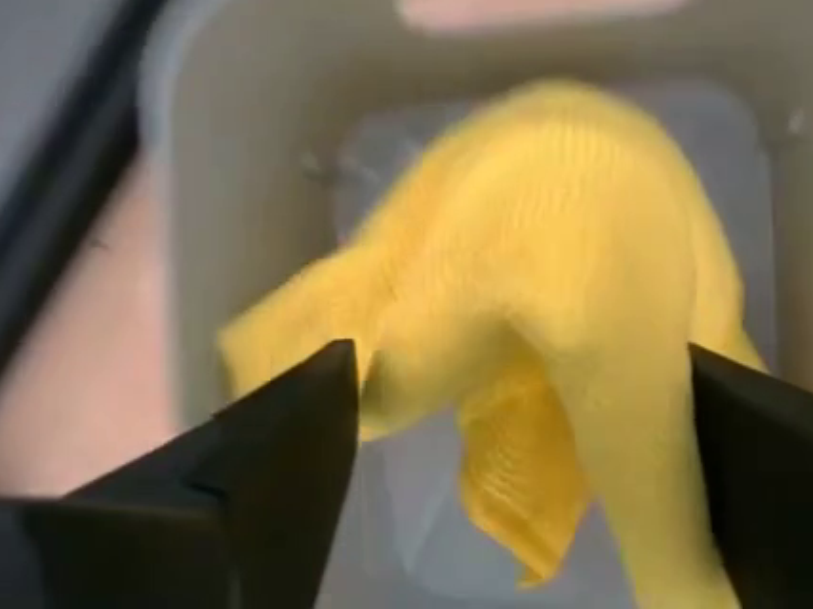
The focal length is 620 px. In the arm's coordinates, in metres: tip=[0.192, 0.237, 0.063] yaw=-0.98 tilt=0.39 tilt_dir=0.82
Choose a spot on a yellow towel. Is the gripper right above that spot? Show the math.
Yellow towel: at (549, 286)
Going straight down, the gripper lands at: (515, 379)
Error right in the picture ≈ 0.005 m
Error up in the picture ≈ 0.017 m
Picture right, in the arm's axes = (cos(yaw), sin(yaw)) = (cos(-0.98), sin(-0.98)) = (0.557, -0.830)
Picture up, in the arm's axes = (-sin(yaw), cos(yaw)) = (0.830, 0.557)
Move = error right × picture right + error up × picture up = 0.005 × (0.557, -0.830) + 0.017 × (0.830, 0.557) = (0.017, 0.005) m
Goal = tip + move = (0.192, 0.237) + (0.017, 0.005) = (0.209, 0.242) m
Length of the move = √(0.017² + 0.005²) = 0.018 m
Lined up (within 0.02 m)? 0.018 < 0.02, so yes
